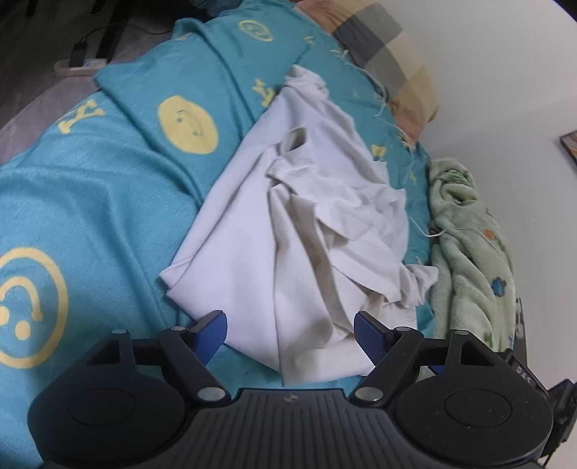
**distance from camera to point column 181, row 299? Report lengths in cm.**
16.1 cm.

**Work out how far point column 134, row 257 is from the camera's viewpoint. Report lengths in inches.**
5.8 in.

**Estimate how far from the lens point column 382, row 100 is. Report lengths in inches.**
30.9 in.

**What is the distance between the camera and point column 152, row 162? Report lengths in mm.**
179 mm.

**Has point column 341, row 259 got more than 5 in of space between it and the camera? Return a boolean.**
True

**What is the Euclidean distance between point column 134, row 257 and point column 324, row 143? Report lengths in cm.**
25.7 cm.

